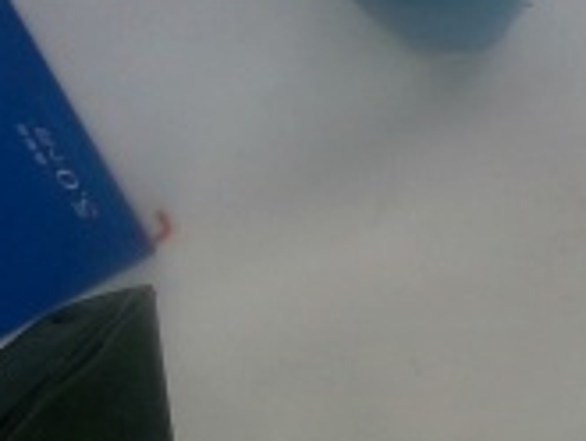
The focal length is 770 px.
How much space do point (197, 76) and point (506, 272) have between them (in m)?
0.123

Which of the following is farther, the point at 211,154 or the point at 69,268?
the point at 211,154

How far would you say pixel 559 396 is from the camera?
0.262 m

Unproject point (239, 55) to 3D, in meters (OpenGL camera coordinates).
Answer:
(-0.016, 0.054, -0.265)

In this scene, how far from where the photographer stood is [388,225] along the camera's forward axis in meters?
0.264

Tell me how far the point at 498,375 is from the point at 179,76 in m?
0.150

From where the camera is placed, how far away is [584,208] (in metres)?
0.248

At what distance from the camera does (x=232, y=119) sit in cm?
27.0

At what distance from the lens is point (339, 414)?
11.09 inches

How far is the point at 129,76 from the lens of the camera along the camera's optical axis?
0.275 m

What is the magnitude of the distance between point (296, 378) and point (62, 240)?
0.096 metres

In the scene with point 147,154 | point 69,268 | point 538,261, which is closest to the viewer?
point 69,268

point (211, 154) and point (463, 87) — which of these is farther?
point (211, 154)

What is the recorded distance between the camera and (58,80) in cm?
28.0

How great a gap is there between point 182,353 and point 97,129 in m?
0.084

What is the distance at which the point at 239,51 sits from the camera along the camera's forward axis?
26.5 cm

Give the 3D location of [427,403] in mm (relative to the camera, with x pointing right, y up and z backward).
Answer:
(49, -66, -273)

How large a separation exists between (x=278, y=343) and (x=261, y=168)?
0.206 feet

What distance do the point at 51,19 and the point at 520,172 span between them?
164 millimetres

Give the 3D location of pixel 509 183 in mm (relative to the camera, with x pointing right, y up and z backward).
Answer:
(73, 13, -252)

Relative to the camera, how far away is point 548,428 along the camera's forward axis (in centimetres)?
26.5

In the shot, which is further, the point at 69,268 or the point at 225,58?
the point at 225,58

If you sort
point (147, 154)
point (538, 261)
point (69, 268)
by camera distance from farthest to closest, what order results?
point (147, 154) > point (538, 261) > point (69, 268)
